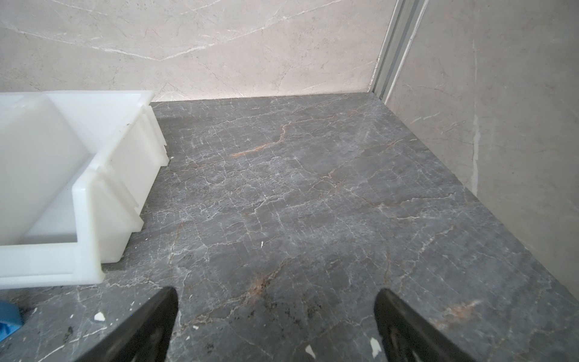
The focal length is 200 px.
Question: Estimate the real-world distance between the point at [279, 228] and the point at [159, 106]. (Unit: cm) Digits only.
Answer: 31.9

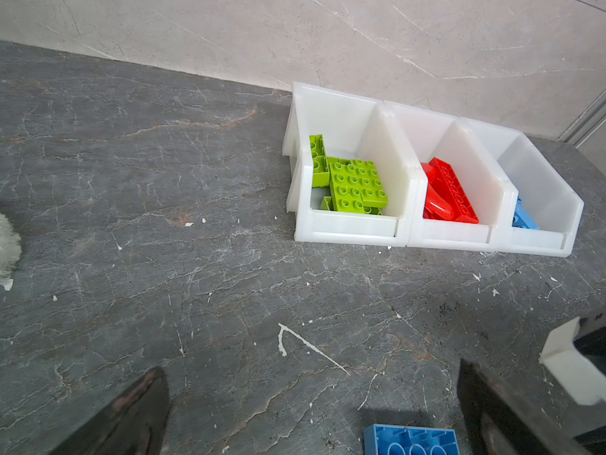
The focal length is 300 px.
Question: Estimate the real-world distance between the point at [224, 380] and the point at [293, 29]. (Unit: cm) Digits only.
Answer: 45.8

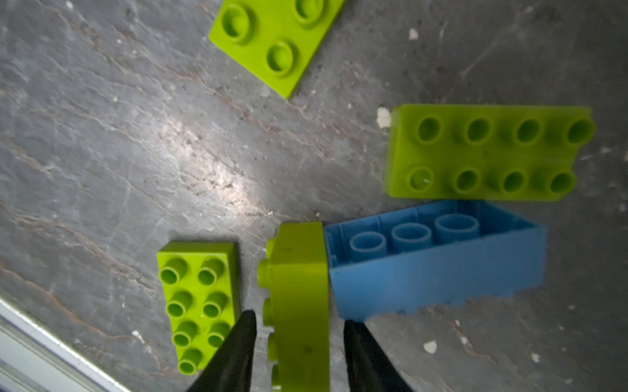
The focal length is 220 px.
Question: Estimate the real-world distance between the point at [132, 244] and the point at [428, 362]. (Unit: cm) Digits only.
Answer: 16.3

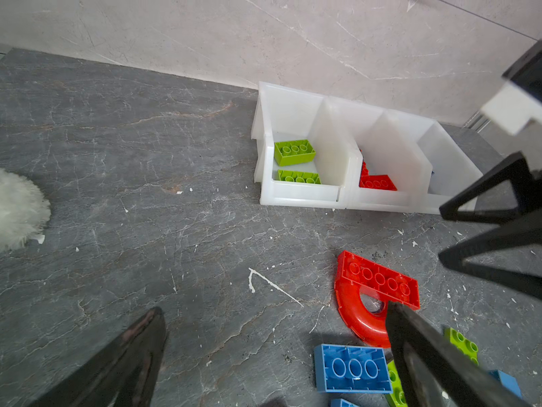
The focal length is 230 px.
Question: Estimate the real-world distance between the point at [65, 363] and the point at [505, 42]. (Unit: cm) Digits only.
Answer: 95.0

